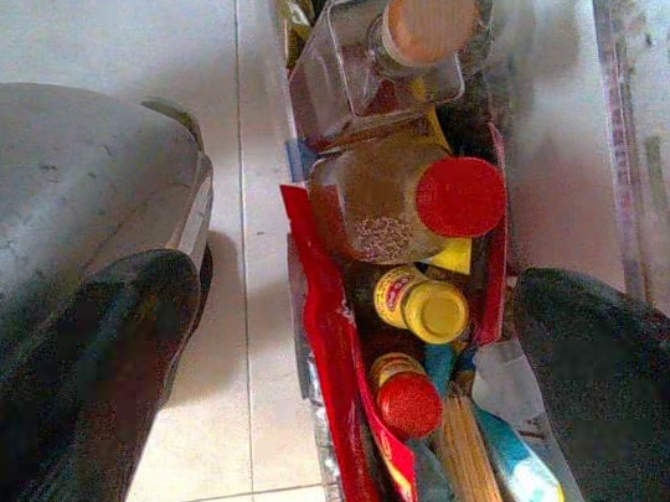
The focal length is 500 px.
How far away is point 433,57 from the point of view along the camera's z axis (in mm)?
190

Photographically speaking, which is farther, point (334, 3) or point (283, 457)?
point (283, 457)

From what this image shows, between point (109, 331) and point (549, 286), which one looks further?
point (549, 286)

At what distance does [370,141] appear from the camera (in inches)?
10.56

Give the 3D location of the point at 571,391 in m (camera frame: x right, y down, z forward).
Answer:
(0.039, 0.023, 0.085)

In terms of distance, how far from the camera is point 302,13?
0.315 m

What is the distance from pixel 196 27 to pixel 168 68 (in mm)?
60

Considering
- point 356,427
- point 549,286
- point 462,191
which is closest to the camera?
point 549,286

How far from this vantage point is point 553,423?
3.55 inches

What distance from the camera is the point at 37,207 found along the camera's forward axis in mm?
99

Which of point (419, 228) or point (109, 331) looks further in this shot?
point (419, 228)

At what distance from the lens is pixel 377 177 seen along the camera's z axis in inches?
10.05

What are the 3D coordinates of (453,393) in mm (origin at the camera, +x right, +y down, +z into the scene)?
(76, 91, 328)

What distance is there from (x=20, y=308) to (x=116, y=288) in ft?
0.086

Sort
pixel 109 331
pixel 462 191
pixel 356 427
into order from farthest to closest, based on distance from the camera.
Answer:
pixel 356 427, pixel 462 191, pixel 109 331

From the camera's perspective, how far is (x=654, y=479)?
67 mm

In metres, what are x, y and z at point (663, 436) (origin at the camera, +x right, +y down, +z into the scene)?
(0.041, 0.023, 0.065)

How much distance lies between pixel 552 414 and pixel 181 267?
7.1 cm

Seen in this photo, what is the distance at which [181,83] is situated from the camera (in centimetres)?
59.9

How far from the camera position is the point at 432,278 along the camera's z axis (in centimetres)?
29.6

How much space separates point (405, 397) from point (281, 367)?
0.416 m

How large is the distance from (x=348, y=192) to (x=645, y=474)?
8.46 inches

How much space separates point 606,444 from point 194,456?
658 millimetres
